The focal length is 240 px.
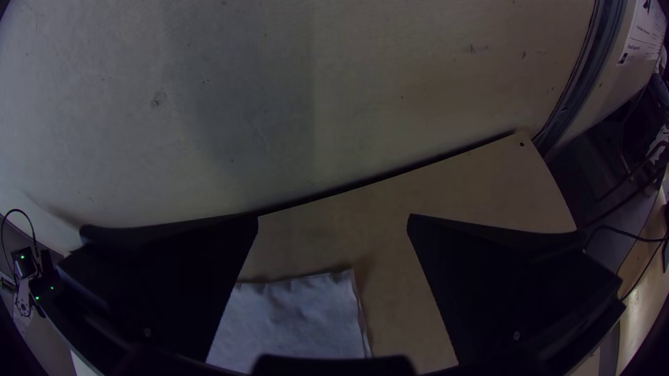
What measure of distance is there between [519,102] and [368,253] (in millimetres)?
263

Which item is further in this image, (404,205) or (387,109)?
(404,205)

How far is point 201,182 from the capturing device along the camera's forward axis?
0.234 metres

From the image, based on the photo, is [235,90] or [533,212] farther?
[533,212]

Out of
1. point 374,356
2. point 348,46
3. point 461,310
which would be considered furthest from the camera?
point 374,356

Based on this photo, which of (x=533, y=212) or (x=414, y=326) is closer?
(x=414, y=326)

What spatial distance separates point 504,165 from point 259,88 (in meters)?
0.285

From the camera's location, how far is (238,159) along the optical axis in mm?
217

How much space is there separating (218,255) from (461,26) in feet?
0.674

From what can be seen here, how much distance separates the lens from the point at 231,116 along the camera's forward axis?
6.88 inches

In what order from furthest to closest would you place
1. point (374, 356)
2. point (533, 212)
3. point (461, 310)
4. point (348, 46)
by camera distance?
point (533, 212)
point (374, 356)
point (348, 46)
point (461, 310)

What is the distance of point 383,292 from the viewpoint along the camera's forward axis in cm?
20.7

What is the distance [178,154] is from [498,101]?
342 millimetres

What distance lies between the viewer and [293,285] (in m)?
0.227

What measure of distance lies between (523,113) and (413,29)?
0.776 feet

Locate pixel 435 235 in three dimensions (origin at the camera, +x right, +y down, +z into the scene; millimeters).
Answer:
(39, 29, 82)

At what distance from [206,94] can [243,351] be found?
266mm

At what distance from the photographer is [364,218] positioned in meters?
0.253

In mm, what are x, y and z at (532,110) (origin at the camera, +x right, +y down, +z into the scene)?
(287, -70, 251)

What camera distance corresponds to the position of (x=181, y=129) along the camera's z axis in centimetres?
17.0

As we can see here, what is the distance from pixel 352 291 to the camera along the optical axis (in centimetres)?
21.3

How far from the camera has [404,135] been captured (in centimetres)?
23.8

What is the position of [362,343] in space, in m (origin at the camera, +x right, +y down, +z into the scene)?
(0.028, 0.181, 0.181)
